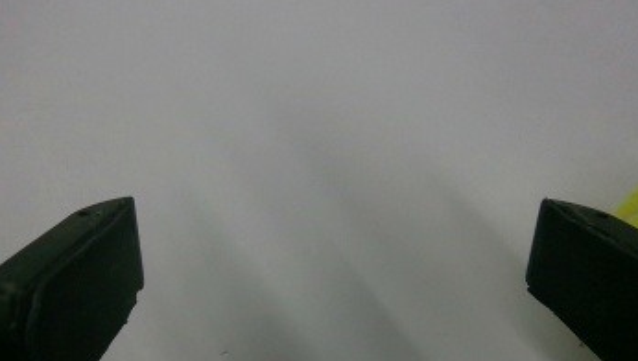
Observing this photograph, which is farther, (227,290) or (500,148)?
(500,148)

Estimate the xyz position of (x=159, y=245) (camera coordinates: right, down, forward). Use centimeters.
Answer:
(-5.8, 2.4, 14.3)

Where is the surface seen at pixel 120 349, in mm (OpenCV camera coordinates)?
(-65, 55, 126)

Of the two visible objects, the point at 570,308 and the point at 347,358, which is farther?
the point at 347,358

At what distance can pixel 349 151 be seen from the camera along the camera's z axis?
0.168 m

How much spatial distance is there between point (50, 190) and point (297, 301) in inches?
4.06

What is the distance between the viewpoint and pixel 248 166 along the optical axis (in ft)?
0.526

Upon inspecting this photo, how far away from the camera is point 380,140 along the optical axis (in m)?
0.171

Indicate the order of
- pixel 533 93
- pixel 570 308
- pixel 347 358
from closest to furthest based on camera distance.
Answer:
pixel 570 308
pixel 347 358
pixel 533 93

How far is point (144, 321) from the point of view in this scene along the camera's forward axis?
131mm

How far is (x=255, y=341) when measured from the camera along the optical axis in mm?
132

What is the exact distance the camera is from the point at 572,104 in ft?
0.621

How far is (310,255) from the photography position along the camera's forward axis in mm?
147

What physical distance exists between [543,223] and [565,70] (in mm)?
143

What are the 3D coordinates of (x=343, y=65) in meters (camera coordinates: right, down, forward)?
(0.011, -0.053, 0.187)

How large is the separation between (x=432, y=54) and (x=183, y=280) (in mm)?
151

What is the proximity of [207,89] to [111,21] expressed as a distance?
0.063 metres

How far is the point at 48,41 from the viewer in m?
0.178

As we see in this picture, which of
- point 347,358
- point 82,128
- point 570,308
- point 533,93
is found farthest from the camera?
point 533,93

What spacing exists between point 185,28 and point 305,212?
0.109m

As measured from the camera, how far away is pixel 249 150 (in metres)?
0.164

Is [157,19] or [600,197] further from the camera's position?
[157,19]

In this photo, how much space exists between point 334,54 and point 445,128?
0.201ft
